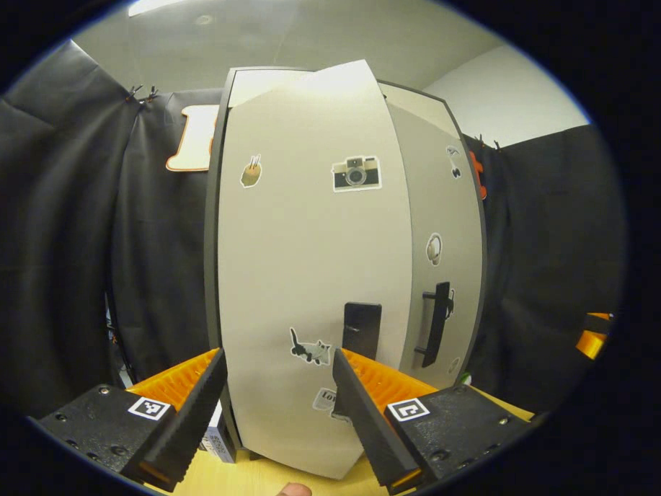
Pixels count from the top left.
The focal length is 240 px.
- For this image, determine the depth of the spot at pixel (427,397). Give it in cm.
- 7.3 centimetres
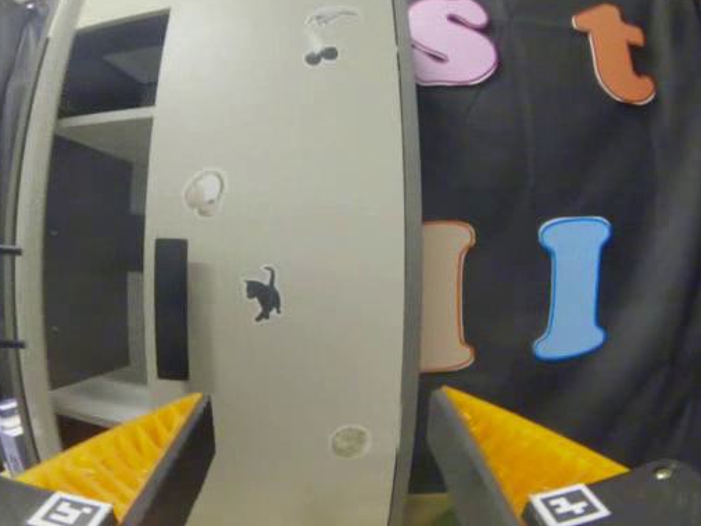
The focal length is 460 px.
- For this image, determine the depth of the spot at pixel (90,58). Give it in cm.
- 56.5 centimetres
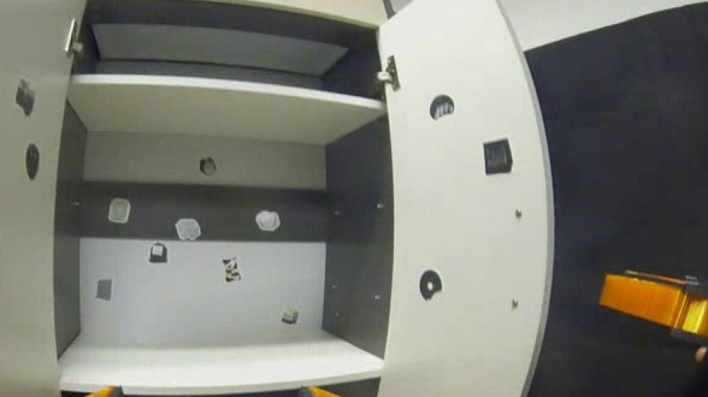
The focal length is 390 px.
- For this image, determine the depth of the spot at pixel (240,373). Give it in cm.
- 45.7 centimetres
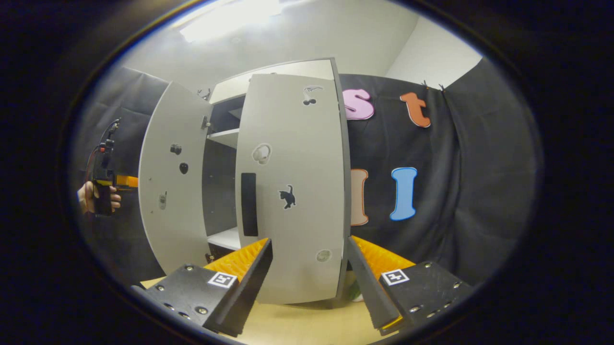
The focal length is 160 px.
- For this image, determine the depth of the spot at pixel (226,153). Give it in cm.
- 62.6 centimetres
